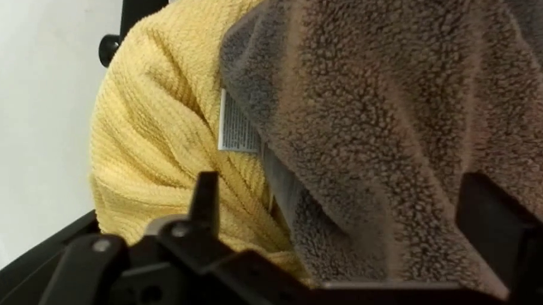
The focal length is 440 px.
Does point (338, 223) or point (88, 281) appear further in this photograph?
point (338, 223)

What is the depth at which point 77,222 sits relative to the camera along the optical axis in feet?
1.489

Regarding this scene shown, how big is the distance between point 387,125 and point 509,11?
0.252 ft

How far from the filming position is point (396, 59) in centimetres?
21.0

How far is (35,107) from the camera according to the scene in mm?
1011

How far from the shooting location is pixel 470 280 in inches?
8.48

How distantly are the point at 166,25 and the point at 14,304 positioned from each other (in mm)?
233

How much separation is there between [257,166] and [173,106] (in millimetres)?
75

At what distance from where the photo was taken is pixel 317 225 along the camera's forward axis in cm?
26.2

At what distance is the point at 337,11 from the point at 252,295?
0.532 ft

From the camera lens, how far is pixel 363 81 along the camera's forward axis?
0.211 meters

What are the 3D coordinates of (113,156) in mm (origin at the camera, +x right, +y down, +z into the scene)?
(-127, 3, 352)

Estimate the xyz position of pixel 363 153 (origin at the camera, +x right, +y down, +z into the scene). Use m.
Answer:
(0.045, 0.000, 0.216)

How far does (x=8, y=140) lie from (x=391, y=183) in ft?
3.578

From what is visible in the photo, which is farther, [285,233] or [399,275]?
[285,233]

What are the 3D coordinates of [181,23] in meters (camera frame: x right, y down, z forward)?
(-0.064, -0.093, 0.309)

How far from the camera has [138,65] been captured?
1.026 feet

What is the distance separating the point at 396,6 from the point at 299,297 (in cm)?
16.2

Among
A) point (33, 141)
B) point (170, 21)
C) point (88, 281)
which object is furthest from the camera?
point (33, 141)

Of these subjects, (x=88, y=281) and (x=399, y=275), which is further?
(x=399, y=275)

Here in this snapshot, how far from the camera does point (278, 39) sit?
9.75 inches

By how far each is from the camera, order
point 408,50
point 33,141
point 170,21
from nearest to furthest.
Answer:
point 408,50 < point 170,21 < point 33,141

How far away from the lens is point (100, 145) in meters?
0.350
